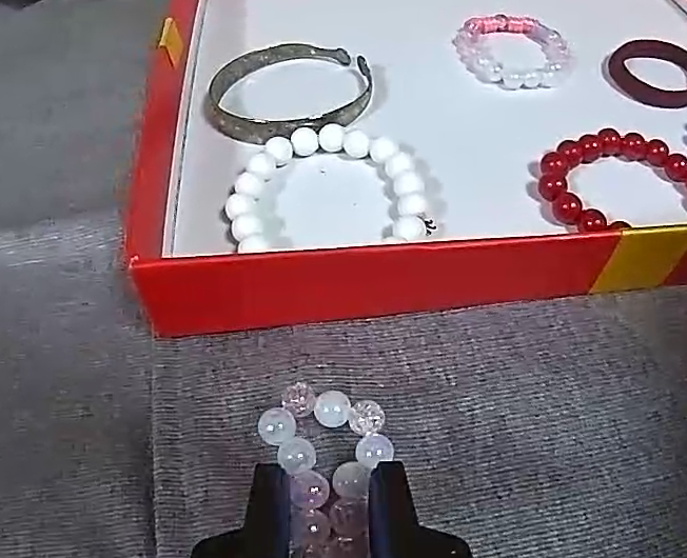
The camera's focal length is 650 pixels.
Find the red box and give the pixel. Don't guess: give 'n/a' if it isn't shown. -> (426,287)
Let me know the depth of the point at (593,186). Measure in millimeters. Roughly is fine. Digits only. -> 200
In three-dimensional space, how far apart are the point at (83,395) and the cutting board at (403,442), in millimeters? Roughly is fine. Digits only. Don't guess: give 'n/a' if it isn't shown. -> n/a
